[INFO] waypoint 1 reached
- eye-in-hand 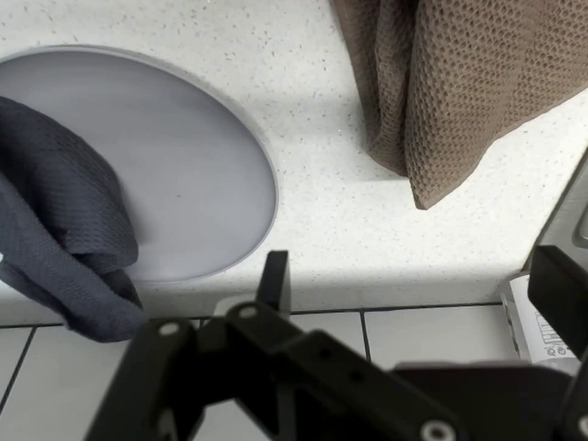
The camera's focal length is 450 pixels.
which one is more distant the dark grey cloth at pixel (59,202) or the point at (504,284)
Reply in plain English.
For the dark grey cloth at pixel (59,202) versus the point at (504,284), the deeper object is the point at (504,284).
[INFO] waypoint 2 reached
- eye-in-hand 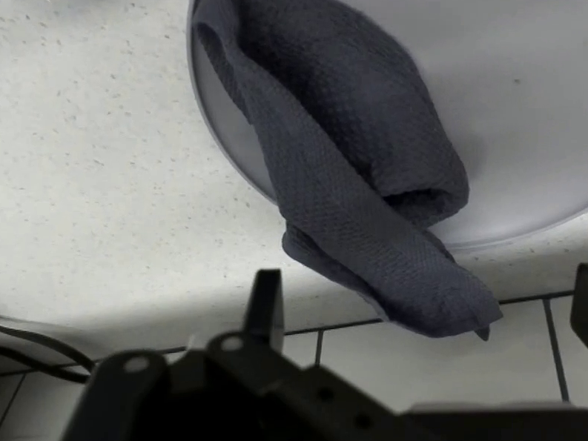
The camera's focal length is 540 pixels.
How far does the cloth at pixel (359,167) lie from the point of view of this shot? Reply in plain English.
The cloth at pixel (359,167) sits 27.2 centimetres from the camera.
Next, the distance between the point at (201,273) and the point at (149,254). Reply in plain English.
The point at (201,273) and the point at (149,254) are 4.6 centimetres apart.
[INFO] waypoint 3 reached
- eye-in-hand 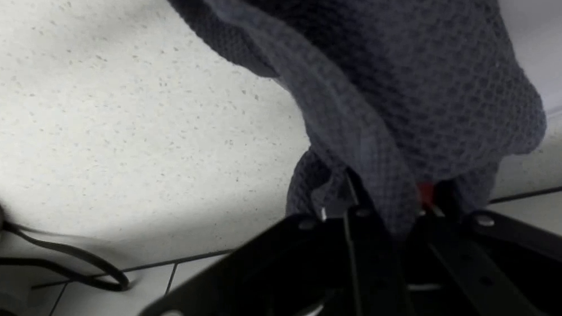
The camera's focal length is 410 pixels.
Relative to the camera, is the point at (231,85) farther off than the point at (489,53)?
yes
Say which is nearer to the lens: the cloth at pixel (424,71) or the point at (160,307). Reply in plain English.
Between the cloth at pixel (424,71) and the point at (160,307), the one closer to the camera is the point at (160,307).
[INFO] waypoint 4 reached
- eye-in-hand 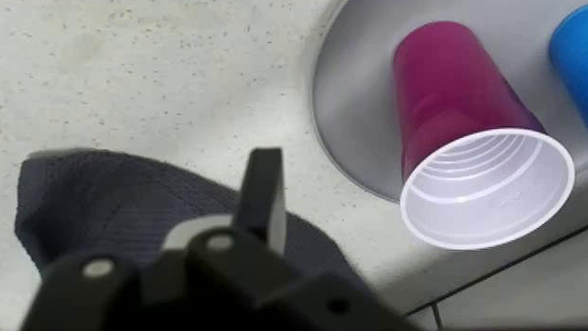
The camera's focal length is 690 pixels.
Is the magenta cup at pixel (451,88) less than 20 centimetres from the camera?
no
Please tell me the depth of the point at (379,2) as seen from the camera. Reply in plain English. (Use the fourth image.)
The point at (379,2) sits 40.2 centimetres from the camera.
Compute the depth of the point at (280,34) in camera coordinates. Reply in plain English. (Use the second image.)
The point at (280,34) has a depth from the camera of 26.9 centimetres.
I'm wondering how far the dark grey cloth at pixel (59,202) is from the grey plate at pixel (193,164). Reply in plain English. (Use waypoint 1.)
Measured in 3D, the distance from the grey plate at pixel (193,164) to the dark grey cloth at pixel (59,202) is 10.6 centimetres.
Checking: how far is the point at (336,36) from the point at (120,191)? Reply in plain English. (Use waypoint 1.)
The point at (336,36) and the point at (120,191) sit about 22.7 centimetres from each other.
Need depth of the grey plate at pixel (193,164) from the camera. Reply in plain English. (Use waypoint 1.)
The camera sees the grey plate at pixel (193,164) at a depth of 39.3 centimetres.
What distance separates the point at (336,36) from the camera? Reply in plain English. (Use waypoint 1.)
Seen from the camera, the point at (336,36) lies at a depth of 31.5 centimetres.
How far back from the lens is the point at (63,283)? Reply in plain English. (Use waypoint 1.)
The depth of the point at (63,283) is 39.2 centimetres.
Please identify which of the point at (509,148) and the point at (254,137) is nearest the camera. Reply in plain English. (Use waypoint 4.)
Of the point at (509,148) and the point at (254,137), the lower depth value goes to the point at (509,148).
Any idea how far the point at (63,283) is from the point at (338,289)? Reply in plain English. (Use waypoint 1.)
The actual distance between the point at (63,283) and the point at (338,289) is close to 29.2 centimetres.
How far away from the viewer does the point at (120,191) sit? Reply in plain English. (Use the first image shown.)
The point at (120,191) appears at a camera distance of 40.2 centimetres.
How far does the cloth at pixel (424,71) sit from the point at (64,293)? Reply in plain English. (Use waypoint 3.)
Measured point to point, the point at (64,293) and the cloth at pixel (424,71) are 58.3 centimetres apart.
